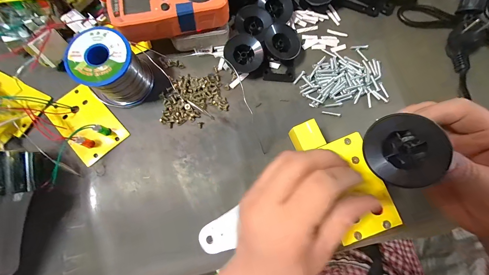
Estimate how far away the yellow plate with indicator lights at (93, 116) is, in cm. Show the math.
Opposite edges: (64, 95), (109, 151)
Actual size ≈ 8.4 cm
Size in pixels = sqrt((109 - 64)^2 + (151 - 95)^2) = 72 px
Focal length ≈ 220 px
Distance = focal length * actual size / size in pixels = 220 * 8.4 / 72 = 25.7 cm
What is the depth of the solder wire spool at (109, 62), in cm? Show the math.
Opposite edges: (72, 38), (148, 96)
Actual size ≈ 11.0 cm
Size in pixels = sqrt((148 - 72)^2 + (96 - 38)^2) = 96 px
Distance = focal length * actual size / size in pixels = 220 * 11.0 / 96 = 25.2 cm
